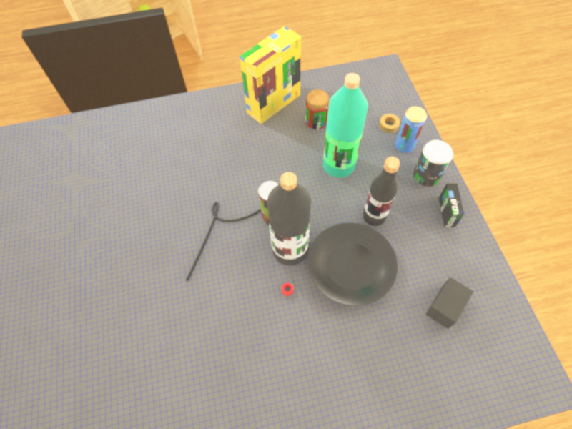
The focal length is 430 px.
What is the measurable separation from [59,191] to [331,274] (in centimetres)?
75.7

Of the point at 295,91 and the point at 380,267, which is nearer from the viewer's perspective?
the point at 380,267

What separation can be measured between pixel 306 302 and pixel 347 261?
14.3 centimetres

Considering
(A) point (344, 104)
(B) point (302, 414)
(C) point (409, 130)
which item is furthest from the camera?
(C) point (409, 130)

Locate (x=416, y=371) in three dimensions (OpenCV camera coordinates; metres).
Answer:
(0.279, 0.335, 0.915)

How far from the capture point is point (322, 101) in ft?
3.801

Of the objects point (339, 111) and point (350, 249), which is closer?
point (339, 111)

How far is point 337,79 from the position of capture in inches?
52.65

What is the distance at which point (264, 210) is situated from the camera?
1.030 meters

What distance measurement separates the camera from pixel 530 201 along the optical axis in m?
2.052

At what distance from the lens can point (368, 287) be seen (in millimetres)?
1000

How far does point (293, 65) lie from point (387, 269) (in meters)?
0.608

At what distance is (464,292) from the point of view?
940mm

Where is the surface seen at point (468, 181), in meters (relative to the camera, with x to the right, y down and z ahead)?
(0.900, -0.160, 2.111)

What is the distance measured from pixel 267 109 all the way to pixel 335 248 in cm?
45.7

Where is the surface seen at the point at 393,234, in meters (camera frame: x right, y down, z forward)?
(0.270, 0.049, 1.074)

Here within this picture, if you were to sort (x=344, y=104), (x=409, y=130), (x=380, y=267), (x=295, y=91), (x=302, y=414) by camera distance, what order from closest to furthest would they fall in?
(x=302, y=414) → (x=344, y=104) → (x=380, y=267) → (x=409, y=130) → (x=295, y=91)

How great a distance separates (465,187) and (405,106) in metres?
0.311

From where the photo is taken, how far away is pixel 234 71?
251.1 cm

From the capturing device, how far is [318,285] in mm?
988

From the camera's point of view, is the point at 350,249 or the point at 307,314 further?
the point at 350,249

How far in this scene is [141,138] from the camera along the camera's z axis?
1.237 m

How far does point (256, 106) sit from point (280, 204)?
1.584ft
